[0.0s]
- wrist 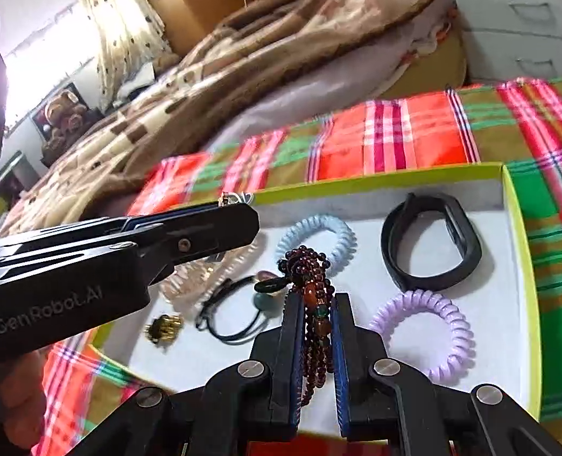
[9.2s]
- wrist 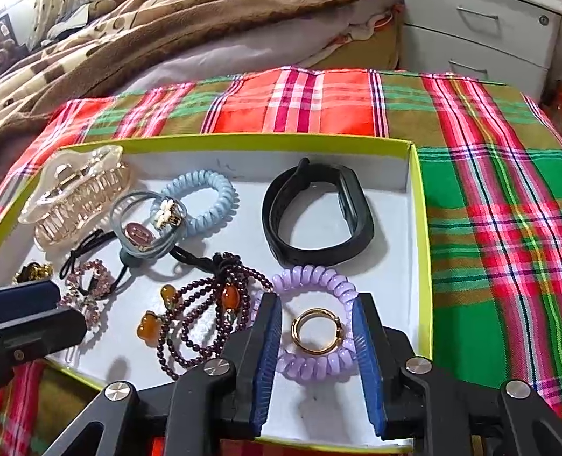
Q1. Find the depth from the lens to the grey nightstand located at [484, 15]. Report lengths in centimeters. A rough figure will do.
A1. 51cm.

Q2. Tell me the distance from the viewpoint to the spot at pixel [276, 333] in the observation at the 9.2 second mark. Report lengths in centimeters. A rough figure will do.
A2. 10cm.

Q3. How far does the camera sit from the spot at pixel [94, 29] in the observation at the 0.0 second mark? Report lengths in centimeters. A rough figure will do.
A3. 183cm.

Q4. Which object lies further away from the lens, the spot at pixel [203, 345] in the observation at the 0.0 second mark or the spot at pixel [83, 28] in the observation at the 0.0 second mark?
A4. The spot at pixel [83, 28] in the observation at the 0.0 second mark.

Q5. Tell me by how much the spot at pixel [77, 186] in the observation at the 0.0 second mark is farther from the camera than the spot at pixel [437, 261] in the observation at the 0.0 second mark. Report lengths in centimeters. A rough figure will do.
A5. 61cm.

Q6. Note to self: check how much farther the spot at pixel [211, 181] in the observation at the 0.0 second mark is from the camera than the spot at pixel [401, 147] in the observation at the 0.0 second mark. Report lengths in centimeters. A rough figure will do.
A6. 11cm.

